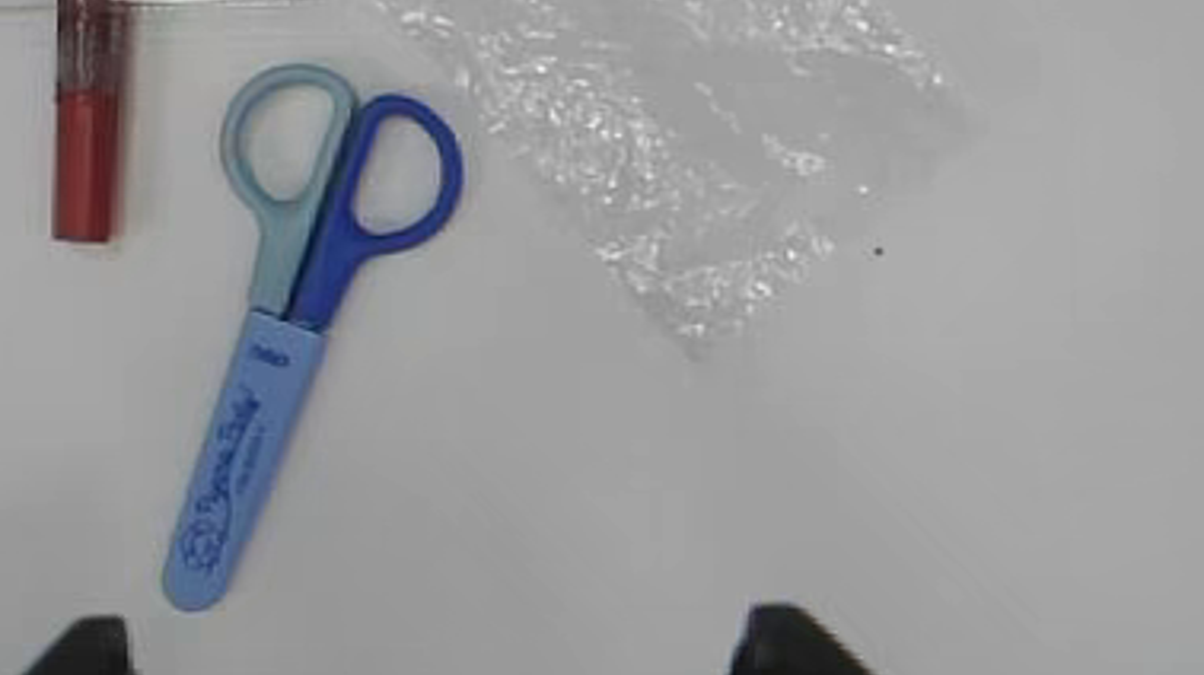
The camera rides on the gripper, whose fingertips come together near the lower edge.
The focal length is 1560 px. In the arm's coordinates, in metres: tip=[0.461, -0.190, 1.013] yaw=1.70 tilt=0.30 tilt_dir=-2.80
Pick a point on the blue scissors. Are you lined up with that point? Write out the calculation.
Blue scissors: at (320, 262)
Spot straight below the gripper: (468, 309)
Error right in the picture ≈ -0.032 m
Error up in the picture ≈ 0.011 m
Picture right, in the arm's axes = (cos(yaw), sin(yaw)) = (cos(1.70), sin(1.70)) = (-0.129, 0.992)
Picture up, in the arm's axes = (-sin(yaw), cos(yaw)) = (-0.992, -0.129)
Move = error right · picture right + error up · picture up = -0.032 · (-0.129, 0.992) + 0.011 · (-0.992, -0.129) = (-0.007, -0.033) m
New position = tip + move = (0.461, -0.190) + (-0.007, -0.033) = (0.454, -0.223) m
Distance to move = √((-0.007)² + (-0.033)²) = 0.034 m
Lined up (within 0.02 m)? 0.034 ≥ 0.02, so no
